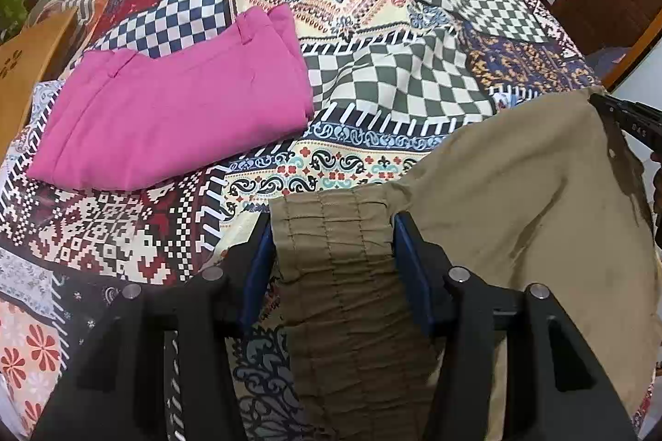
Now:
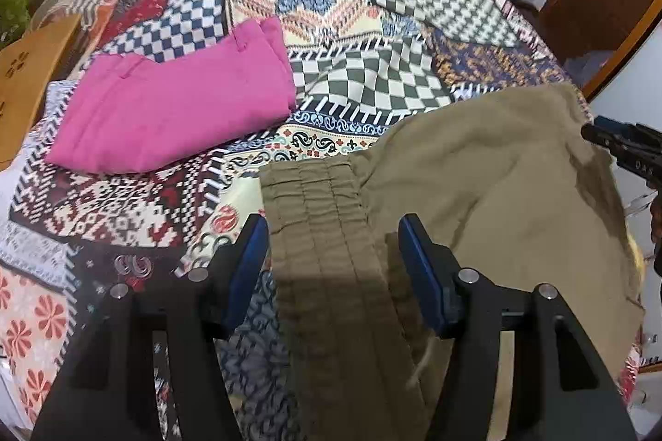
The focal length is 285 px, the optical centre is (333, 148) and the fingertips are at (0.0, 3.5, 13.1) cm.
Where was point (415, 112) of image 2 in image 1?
[454, 120]
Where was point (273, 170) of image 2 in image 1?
[288, 202]
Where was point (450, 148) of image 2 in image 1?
[495, 170]
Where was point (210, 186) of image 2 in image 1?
[208, 216]
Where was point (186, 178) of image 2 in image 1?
[180, 202]
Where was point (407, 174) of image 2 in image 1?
[455, 207]
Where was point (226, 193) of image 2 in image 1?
[229, 226]
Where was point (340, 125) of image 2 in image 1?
[368, 139]
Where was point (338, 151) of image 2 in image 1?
[368, 171]
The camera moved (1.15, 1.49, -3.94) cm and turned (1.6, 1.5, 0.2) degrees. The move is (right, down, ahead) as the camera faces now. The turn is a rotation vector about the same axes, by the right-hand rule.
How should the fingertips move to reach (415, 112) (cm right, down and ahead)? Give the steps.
In image 1: (454, 120)
Lens distortion: too large to triangulate
Depth by eye ~ 22.8 cm
Right of the camera ~ 6.8 cm
Down from the camera ~ -3.0 cm
Offset = (right, down, depth) - fingertips = (6.8, -3.0, 22.8) - (0.0, 3.5, 13.1) = (6.8, -6.5, 9.7) cm
Would closing now pinch that exact spot? no
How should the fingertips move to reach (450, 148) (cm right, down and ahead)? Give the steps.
In image 1: (495, 170)
Lens distortion: too large to triangulate
Depth by eye ~ 18.2 cm
Right of the camera ~ 7.9 cm
Down from the camera ~ 0.0 cm
Offset = (right, down, depth) - fingertips = (7.9, 0.0, 18.2) - (0.0, 3.5, 13.1) = (7.9, -3.5, 5.1) cm
Would closing now pinch that exact spot? no
